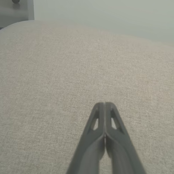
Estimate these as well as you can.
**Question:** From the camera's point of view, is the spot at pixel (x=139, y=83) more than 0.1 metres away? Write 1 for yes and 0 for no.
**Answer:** 1

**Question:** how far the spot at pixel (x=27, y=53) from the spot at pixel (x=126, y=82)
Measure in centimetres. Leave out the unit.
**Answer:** 18.8

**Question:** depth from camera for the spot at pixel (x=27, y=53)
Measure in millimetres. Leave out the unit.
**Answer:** 330

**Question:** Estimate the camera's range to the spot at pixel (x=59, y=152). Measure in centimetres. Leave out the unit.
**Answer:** 19.2

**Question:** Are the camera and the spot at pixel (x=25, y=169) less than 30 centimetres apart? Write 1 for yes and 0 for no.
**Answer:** 1

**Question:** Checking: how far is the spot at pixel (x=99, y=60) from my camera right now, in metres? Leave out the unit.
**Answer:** 0.327

